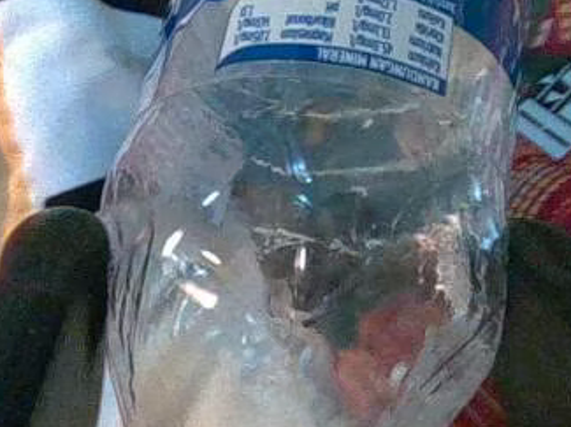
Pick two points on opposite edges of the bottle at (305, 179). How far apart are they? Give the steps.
True size ≈ 5.3 cm
Opposite edges: (117, 163), (506, 196)
Size in pixels = √((506 - 117)² + (196 - 163)²) = 390 px
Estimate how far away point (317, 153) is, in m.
0.088
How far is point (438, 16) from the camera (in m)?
0.094
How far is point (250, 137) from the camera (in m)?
0.090
